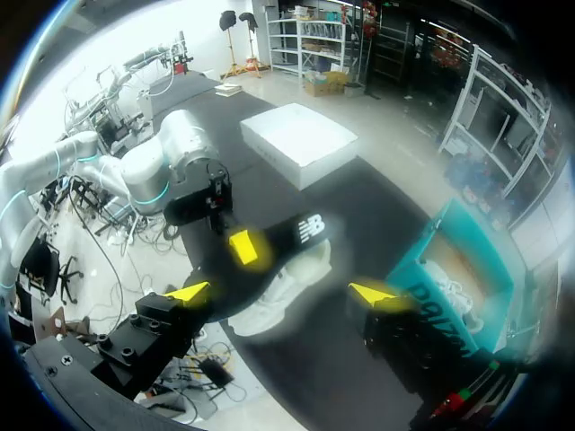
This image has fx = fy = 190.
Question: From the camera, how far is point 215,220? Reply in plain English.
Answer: Roughly 279 mm from the viewpoint.

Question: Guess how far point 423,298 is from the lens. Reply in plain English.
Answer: Maybe 306 mm.

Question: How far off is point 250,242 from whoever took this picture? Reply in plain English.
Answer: Maybe 244 mm.

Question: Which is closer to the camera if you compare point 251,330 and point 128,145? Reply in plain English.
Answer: That's point 251,330.

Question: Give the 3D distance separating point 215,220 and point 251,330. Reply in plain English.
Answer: About 249 mm.

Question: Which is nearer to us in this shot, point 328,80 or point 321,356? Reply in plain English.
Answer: Point 321,356 is closer to the camera.

